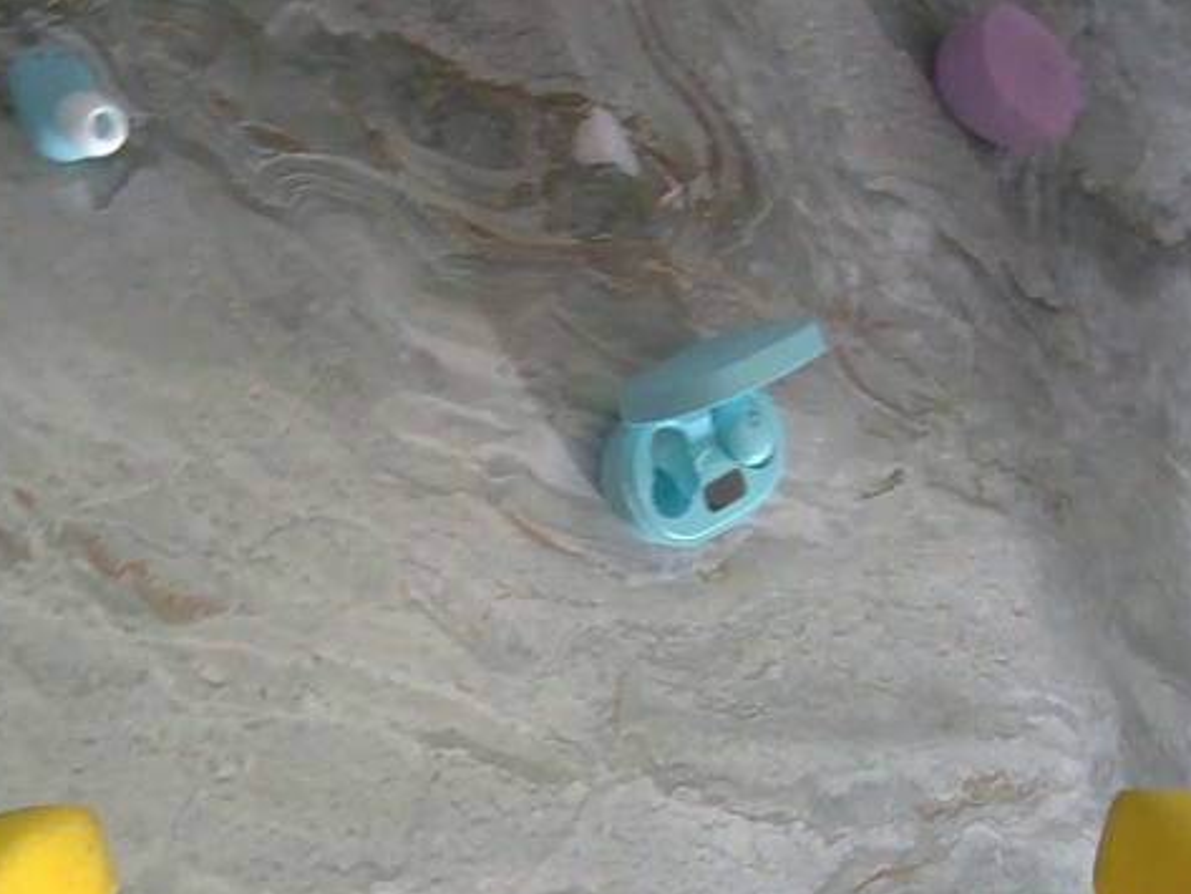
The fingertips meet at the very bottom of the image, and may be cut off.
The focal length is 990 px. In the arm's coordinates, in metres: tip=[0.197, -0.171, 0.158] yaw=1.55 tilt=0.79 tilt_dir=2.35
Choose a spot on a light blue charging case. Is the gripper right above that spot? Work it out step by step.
Light blue charging case: pixel (691, 464)
Going straight down, the gripper lands at: (214, 693)
Gap right in the picture ≈ 0.119 m
Gap up in the picture ≈ 0.055 m
Picture right, in the arm's axes = (cos(yaw), sin(yaw)) = (cos(1.55), sin(1.55)) = (0.021, 1.000)
Picture up, in the arm's axes = (-sin(yaw), cos(yaw)) = (-1.000, 0.021)
Move = gap right × picture right + gap up × picture up = 0.119 × (0.021, 1.000) + 0.055 × (-1.000, 0.021) = (-0.053, 0.120) m
New position = tip + move = (0.197, -0.171) + (-0.053, 0.120) = (0.144, -0.051) m
Distance to move = √((-0.053)² + 0.120²) = 0.131 m
Lined up (within 0.02 m)? 0.131 ≥ 0.02, so no
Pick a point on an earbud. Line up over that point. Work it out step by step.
Earbud: pixel (741, 426)
Going straight down, the gripper lands at: (214, 693)
Gap right in the picture ≈ 0.132 m
Gap up in the picture ≈ 0.066 m
Picture right, in the arm's axes = (cos(yaw), sin(yaw)) = (cos(1.55), sin(1.55)) = (0.021, 1.000)
Picture up, in the arm's axes = (-sin(yaw), cos(yaw)) = (-1.000, 0.021)
Move = gap right × picture right + gap up × picture up = 0.132 × (0.021, 1.000) + 0.066 × (-1.000, 0.021) = (-0.063, 0.133) m
New position = tip + move = (0.197, -0.171) + (-0.063, 0.133) = (0.134, -0.038) m
Distance to move = √((-0.063)² + 0.133²) = 0.147 m
Lined up already (within 0.02 m)? 0.147 ≥ 0.02, so no
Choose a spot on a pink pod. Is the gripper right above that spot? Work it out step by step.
Pink pod: pixel (1005, 74)
Going straight down, the gripper lands at: (214, 693)
Gap right in the picture ≈ 0.256 m
Gap up in the picture ≈ 0.200 m
Picture right, in the arm's axes = (cos(yaw), sin(yaw)) = (cos(1.55), sin(1.55)) = (0.021, 1.000)
Picture up, in the arm's axes = (-sin(yaw), cos(yaw)) = (-1.000, 0.021)
Move = gap right × picture right + gap up × picture up = 0.256 × (0.021, 1.000) + 0.200 × (-1.000, 0.021) = (-0.195, 0.260) m
New position = tip + move = (0.197, -0.171) + (-0.195, 0.260) = (0.002, 0.089) m
Distance to move = √((-0.195)² + 0.260²) = 0.325 m
Lined up (within 0.02 m)? 0.325 ≥ 0.02, so no
